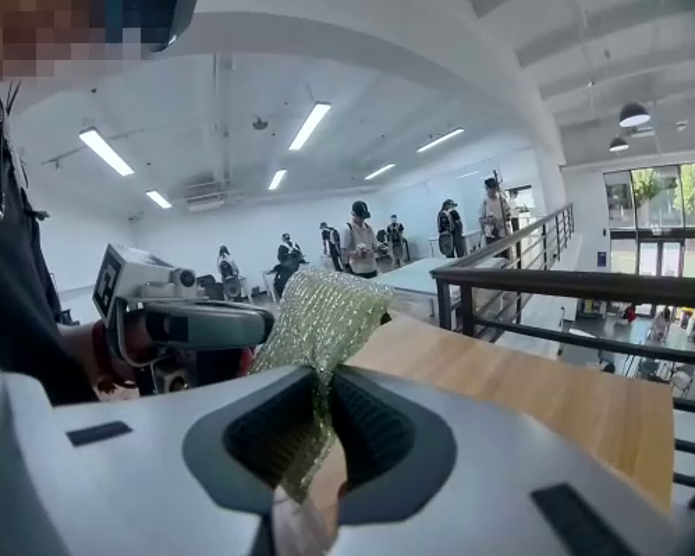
Distance from the spot at (287, 106) to the spot at (410, 406)? Measure in metres.
=> 4.03 m
Camera-to-spot at (287, 106) range? Measure in metres.
=> 2.73 m
In this picture, how far from the camera is the spot at (269, 84)? Measure in metres.
=> 2.08 m
What's the distance to the spot at (457, 109) from the camera position? Measure in metres.
=> 3.43 m
Depth reading at the spot at (390, 330)? Measure in metres.
=> 1.08 m
What is the depth value of the spot at (145, 328)? Measure in metres.
=> 0.13 m
Report the point-to-point distance between the spot at (269, 84) and the spot at (390, 330). Measure in metres.
=> 3.35 m
